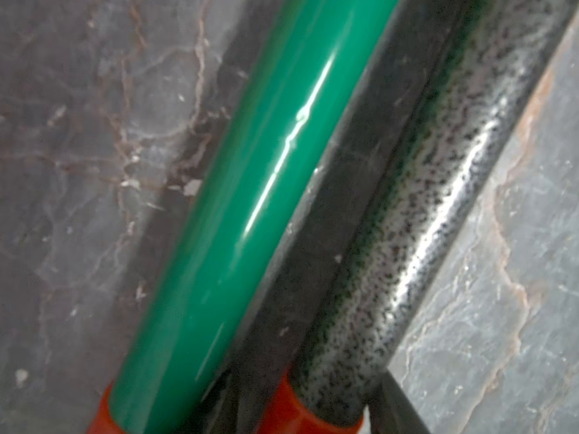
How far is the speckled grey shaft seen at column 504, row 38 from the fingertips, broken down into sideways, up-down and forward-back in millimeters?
44 right, 92 up, 12 forward
